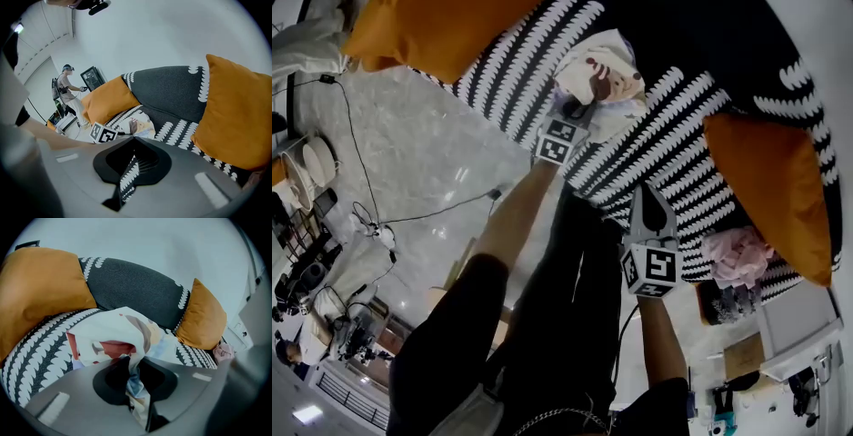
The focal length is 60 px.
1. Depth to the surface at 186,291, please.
309 mm
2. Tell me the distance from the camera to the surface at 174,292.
309 mm
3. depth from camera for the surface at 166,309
344 mm
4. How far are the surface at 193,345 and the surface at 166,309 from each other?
257 mm
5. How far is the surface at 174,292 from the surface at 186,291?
99 mm
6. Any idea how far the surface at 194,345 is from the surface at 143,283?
441 mm
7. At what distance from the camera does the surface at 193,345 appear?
283 mm
